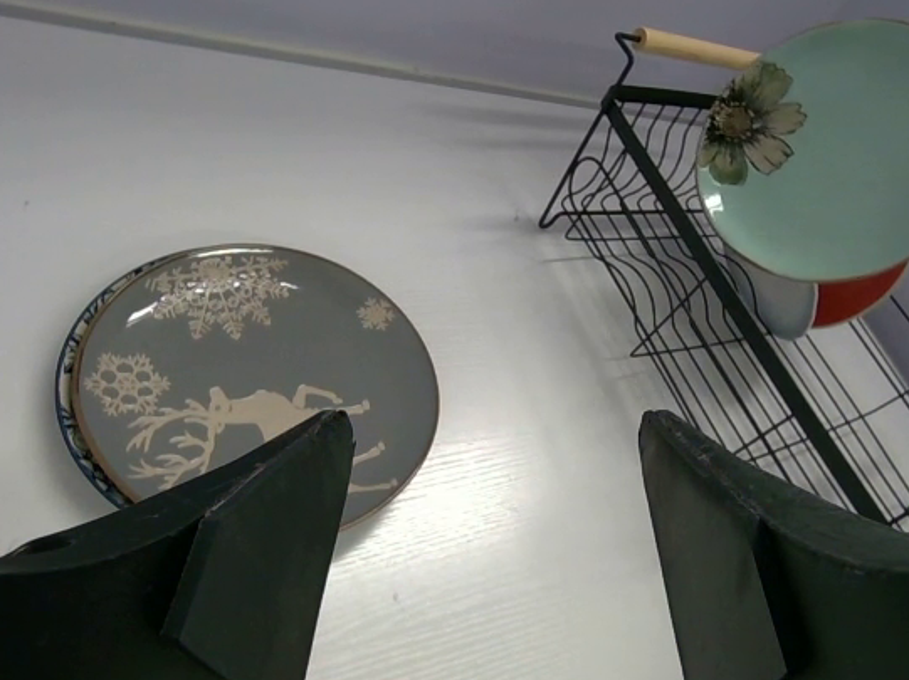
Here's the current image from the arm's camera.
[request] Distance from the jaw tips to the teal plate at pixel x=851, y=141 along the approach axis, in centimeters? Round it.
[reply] 33cm
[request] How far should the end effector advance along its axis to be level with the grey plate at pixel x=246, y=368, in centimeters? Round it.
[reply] 17cm
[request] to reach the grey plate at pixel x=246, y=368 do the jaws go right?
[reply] no
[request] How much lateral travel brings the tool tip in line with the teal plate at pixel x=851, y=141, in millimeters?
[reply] right: 245mm
